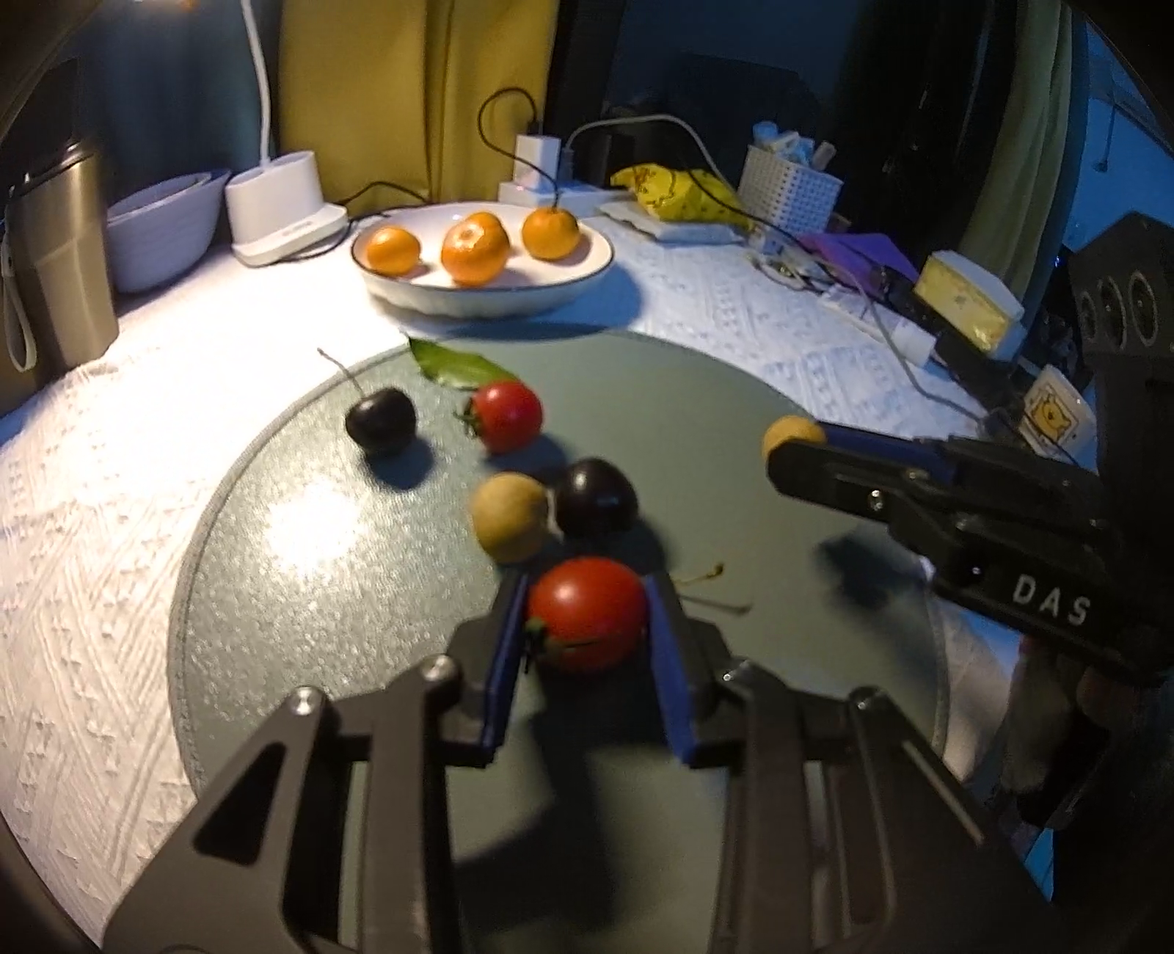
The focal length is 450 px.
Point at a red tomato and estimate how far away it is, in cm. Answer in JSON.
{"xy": [587, 613], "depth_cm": 10.2}
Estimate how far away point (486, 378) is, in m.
0.201
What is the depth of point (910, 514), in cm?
9.0
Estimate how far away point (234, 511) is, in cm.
13.2
